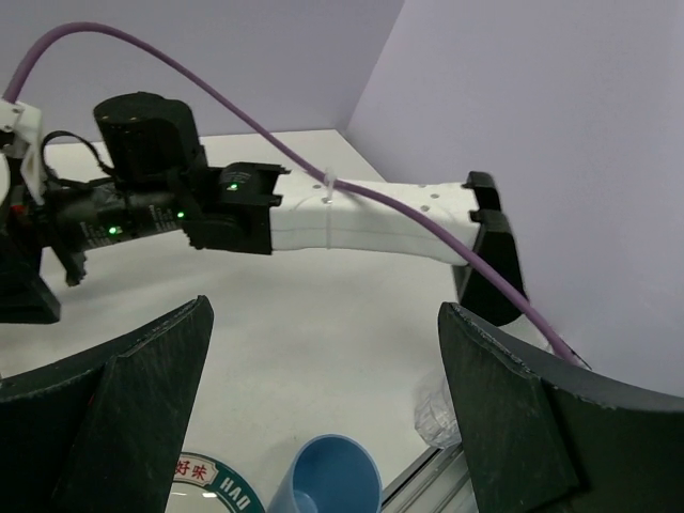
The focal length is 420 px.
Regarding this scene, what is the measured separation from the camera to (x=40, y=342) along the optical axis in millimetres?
467

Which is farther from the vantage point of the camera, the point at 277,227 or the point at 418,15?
the point at 418,15

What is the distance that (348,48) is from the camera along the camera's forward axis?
90.9 cm

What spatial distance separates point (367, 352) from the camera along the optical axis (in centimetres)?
64.1

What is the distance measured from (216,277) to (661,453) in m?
0.615

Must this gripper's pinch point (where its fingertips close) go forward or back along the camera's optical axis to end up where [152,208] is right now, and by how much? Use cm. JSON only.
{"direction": "forward", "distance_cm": 20.6}

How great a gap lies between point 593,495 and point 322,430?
504 millimetres

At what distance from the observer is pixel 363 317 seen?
684 mm

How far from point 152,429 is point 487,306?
1.076 ft

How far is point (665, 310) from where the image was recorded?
70.9 centimetres

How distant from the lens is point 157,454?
10.8cm

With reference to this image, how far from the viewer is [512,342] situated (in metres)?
0.103

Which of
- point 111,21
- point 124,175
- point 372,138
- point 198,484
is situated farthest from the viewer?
point 372,138

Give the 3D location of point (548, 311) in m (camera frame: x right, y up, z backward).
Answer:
(0.428, -0.107, -0.854)

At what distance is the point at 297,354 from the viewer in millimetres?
590

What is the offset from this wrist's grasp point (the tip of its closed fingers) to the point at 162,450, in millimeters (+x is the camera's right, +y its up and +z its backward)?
(-42, -34, 38)

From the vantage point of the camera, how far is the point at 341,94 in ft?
3.292

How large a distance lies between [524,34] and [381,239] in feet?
2.076

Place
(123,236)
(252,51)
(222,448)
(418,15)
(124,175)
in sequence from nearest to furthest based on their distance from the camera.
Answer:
(124,175), (123,236), (222,448), (252,51), (418,15)

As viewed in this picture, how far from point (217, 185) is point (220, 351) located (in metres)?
0.261

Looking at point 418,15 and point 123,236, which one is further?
point 418,15

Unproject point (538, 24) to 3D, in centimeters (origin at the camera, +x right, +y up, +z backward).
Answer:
(35.3, 42.0, -73.9)

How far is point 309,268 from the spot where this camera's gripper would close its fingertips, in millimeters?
564

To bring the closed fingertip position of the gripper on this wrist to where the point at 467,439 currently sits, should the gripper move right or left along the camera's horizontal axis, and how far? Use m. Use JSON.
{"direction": "right", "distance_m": 0.041}

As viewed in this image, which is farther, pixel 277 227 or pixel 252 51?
pixel 252 51

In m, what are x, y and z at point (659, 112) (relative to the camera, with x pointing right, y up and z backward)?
(0.503, 0.230, -0.651)

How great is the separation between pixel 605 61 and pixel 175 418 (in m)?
0.832
